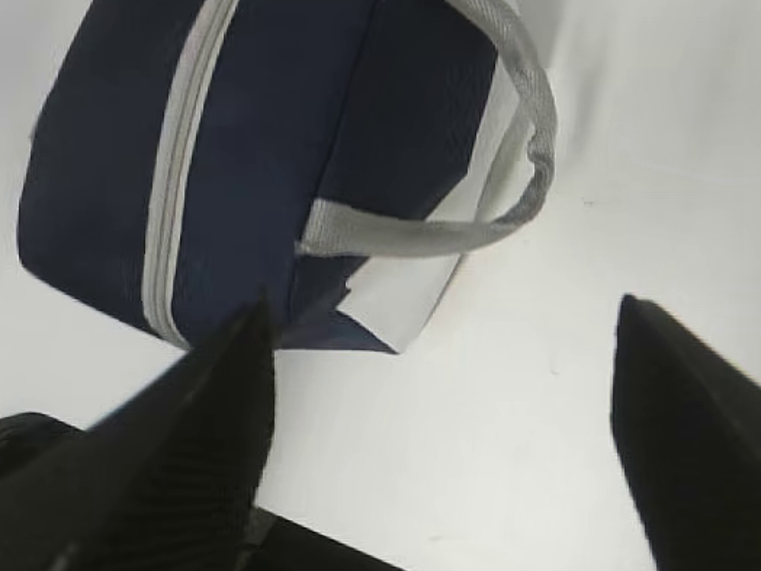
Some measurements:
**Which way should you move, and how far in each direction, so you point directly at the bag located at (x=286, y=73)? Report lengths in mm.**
52 mm left and 11 mm up

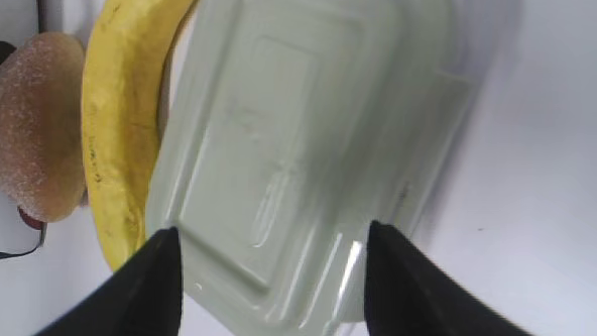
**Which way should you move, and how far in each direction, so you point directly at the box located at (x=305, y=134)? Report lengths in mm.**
12 mm right and 12 mm up

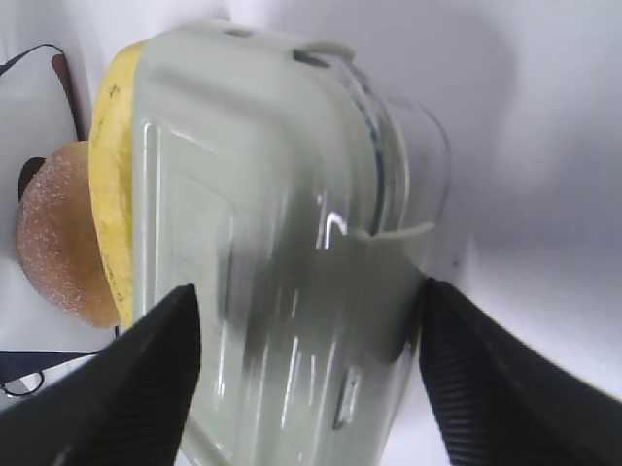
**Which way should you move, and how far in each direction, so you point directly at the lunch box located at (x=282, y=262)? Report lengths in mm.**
6 mm left and 20 mm up

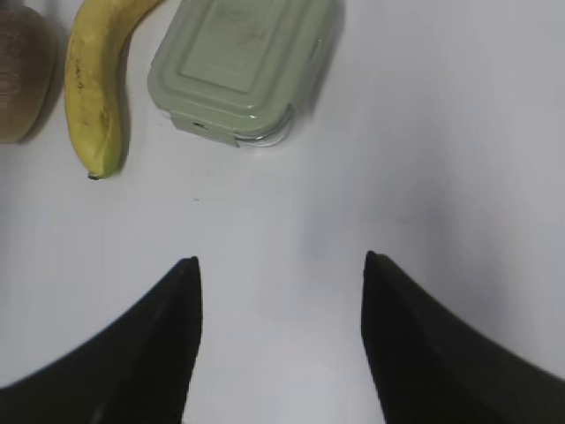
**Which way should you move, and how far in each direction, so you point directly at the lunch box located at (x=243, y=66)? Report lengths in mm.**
20 mm left and 33 mm up

